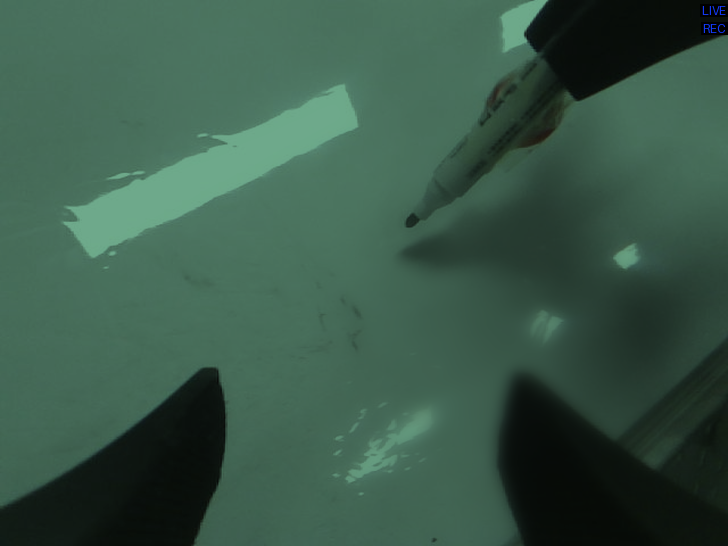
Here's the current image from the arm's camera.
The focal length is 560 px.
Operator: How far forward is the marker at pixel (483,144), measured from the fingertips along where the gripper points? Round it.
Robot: Looks like 4 inches.
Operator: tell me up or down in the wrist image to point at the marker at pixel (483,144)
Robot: Direction: up.
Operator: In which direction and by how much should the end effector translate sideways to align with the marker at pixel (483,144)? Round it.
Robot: Best guess: 2 inches right.
